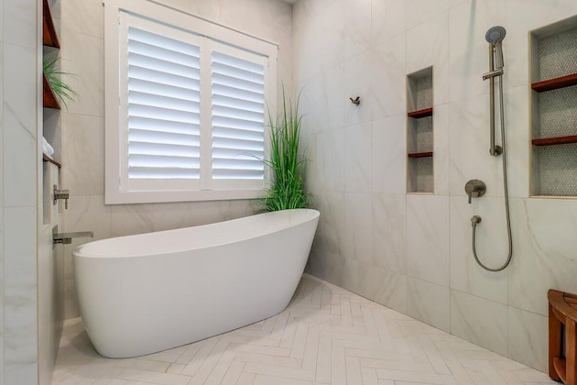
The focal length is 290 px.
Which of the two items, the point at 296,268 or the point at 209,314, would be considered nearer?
the point at 209,314

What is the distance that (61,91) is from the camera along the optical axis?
74.5 inches

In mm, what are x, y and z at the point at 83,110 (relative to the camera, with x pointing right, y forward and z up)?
(-1479, 2068, 592)

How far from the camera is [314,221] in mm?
2167

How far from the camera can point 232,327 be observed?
184 centimetres

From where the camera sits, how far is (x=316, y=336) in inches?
70.0

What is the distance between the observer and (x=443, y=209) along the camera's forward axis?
1.82m

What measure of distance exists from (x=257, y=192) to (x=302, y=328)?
1.43 meters

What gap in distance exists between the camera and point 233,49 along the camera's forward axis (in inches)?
109

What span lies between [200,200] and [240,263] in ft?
3.37

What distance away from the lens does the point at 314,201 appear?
2.93 m

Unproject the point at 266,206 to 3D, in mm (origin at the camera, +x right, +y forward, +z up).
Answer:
(-228, 2913, -145)

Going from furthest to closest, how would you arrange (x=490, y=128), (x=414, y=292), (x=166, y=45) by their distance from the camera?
(x=166, y=45) → (x=414, y=292) → (x=490, y=128)

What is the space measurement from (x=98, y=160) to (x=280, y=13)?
7.81 ft

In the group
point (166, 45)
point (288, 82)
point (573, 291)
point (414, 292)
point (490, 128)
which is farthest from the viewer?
point (288, 82)

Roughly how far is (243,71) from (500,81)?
6.99ft

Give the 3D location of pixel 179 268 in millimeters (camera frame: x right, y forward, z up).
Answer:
(-587, 1540, -406)

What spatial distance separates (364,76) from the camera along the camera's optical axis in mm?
2359

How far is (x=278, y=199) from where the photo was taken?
281 cm

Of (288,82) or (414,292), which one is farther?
(288,82)

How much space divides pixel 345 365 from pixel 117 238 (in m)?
1.64

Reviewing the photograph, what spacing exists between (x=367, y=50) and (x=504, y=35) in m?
1.03

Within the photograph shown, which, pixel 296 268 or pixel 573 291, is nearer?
pixel 573 291
